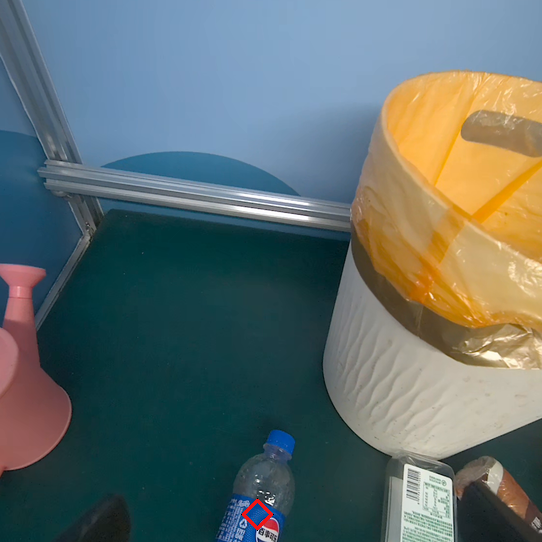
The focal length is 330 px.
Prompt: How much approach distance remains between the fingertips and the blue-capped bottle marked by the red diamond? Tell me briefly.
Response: 12.9 cm more.

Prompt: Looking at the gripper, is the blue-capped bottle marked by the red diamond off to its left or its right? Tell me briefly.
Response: Should be left.

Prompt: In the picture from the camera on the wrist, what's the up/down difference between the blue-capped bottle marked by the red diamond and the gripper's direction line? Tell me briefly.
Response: 19.3 cm down in the wrist view.

